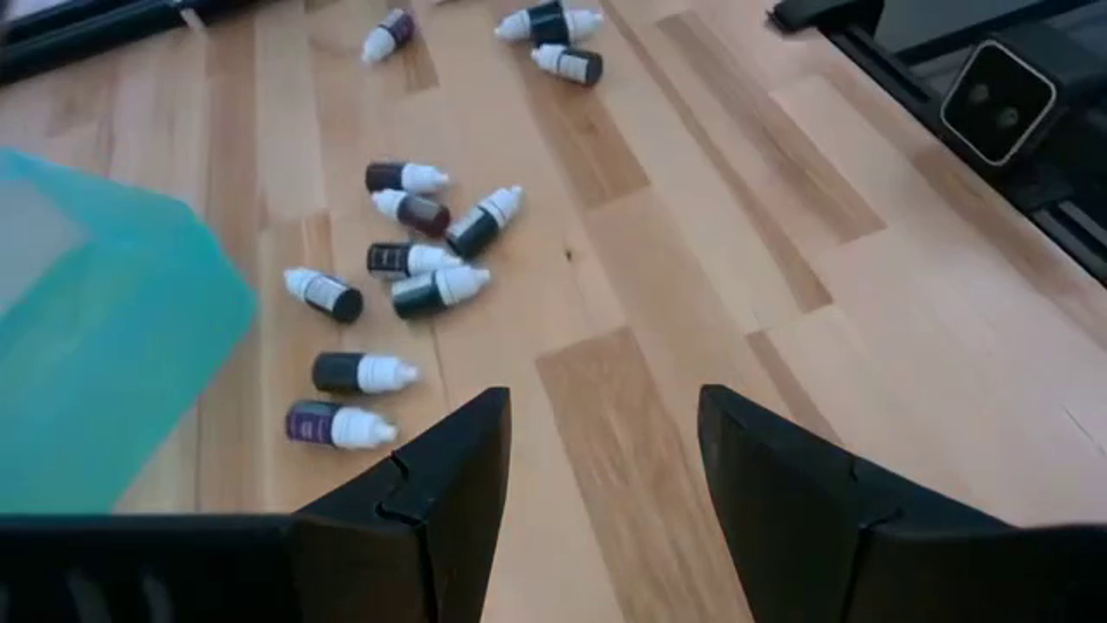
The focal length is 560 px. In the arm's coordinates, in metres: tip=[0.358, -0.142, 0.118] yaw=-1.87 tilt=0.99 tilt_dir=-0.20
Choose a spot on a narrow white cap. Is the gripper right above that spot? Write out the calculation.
Narrow white cap: at (402, 371)
Spot straight below the gripper: (637, 560)
Gap right in the picture ≈ -0.098 m
Gap up in the picture ≈ 0.079 m
Picture right, in the arm's axes = (cos(yaw), sin(yaw)) = (cos(-1.87), sin(-1.87)) = (-0.295, -0.956)
Picture up, in the arm's axes = (-sin(yaw), cos(yaw)) = (0.956, -0.295)
Move = gap right · picture right + gap up · picture up = -0.098 · (-0.295, -0.956) + 0.079 · (0.956, -0.295) = (0.104, 0.070) m
New position = tip + move = (0.358, -0.142) + (0.104, 0.070) = (0.462, -0.072) m
Length of the move = √(0.104² + 0.070²) = 0.125 m
Lined up (within 0.02 m)? 0.125 ≥ 0.02, so no
